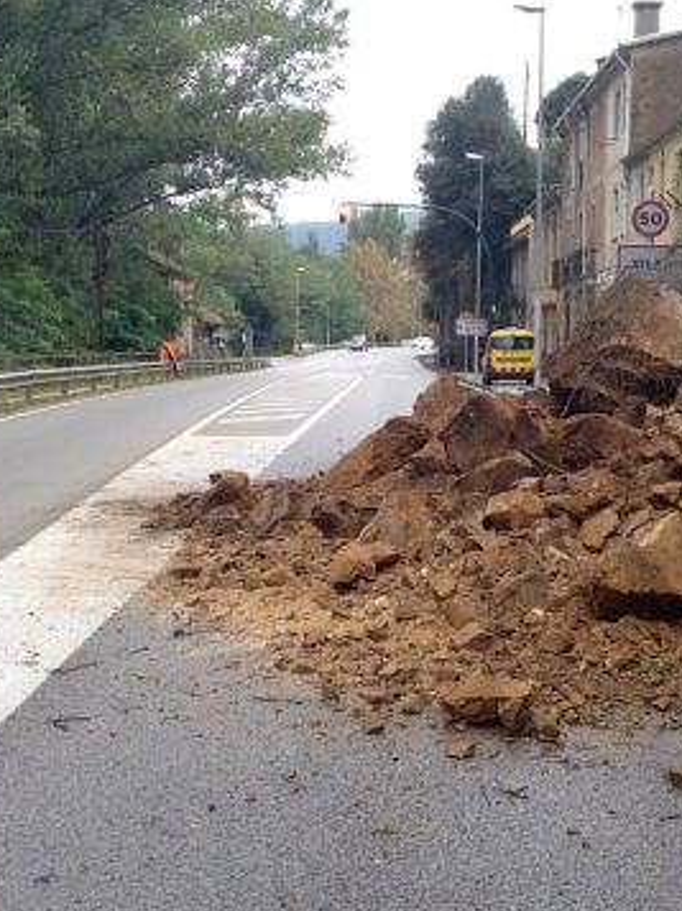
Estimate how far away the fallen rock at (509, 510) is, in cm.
802.7
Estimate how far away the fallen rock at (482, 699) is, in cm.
526.6
